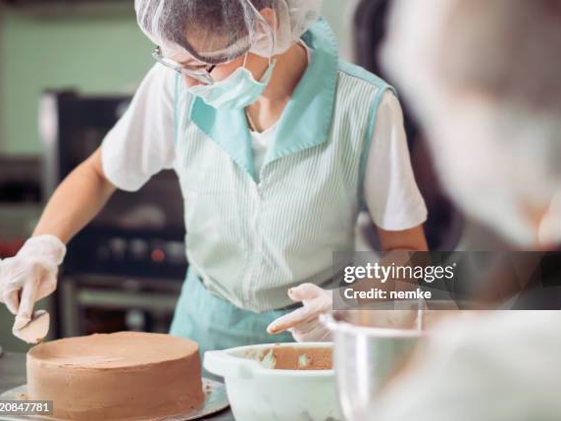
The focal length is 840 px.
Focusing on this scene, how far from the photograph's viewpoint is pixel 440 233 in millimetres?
1503

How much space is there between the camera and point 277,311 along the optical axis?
1.52m

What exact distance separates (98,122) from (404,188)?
163 cm

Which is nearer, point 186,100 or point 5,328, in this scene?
point 186,100

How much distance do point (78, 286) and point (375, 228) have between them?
169 centimetres

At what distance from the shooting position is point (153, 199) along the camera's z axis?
2.85 m

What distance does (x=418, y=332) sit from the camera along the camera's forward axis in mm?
878

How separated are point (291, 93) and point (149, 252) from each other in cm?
152

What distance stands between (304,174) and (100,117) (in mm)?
1497

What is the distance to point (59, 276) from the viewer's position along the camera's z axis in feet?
9.54

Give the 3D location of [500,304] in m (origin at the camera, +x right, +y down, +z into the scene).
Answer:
(0.27, 0.12, 1.04)

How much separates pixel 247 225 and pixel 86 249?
1533 millimetres

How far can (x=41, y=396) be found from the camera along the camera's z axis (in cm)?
124

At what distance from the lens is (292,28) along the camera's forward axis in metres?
1.42

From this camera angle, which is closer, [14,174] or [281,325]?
[281,325]

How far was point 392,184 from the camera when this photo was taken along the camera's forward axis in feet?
4.66

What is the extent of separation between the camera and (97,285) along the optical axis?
9.59 feet

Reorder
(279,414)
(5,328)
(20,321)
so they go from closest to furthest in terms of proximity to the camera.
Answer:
(279,414) < (20,321) < (5,328)

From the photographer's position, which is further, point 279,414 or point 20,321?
point 20,321

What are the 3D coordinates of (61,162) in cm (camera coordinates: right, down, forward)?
(-76, -17, 293)

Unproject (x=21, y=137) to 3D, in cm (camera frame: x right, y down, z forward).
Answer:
(-114, -32, 370)

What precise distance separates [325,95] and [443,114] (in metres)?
0.63

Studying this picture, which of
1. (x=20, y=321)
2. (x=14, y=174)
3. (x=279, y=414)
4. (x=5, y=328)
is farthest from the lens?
(x=14, y=174)
